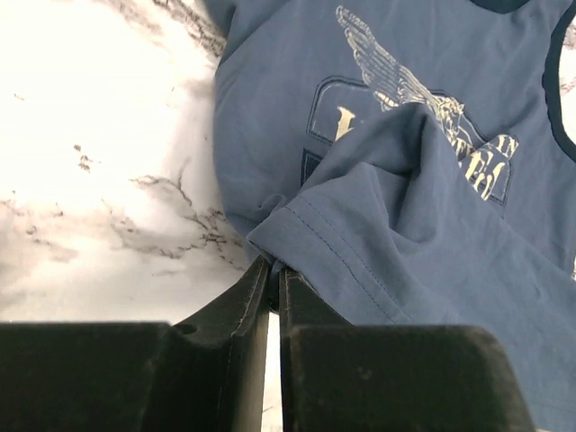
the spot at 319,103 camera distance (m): 0.244
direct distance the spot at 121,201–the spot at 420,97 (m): 0.242
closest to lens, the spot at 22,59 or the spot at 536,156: spot at 22,59
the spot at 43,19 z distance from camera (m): 0.174
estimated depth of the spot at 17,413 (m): 0.030
